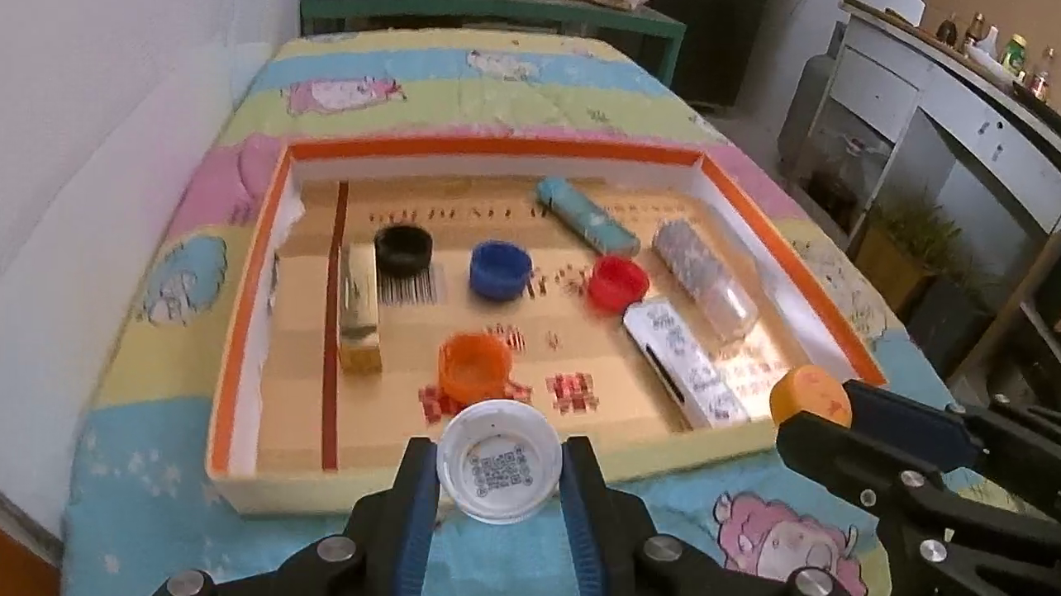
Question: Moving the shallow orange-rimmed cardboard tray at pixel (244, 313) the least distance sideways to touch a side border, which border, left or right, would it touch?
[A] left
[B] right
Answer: [A]

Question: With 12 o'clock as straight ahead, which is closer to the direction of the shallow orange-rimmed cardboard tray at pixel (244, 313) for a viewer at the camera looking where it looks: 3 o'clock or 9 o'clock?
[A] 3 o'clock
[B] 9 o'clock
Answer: [B]

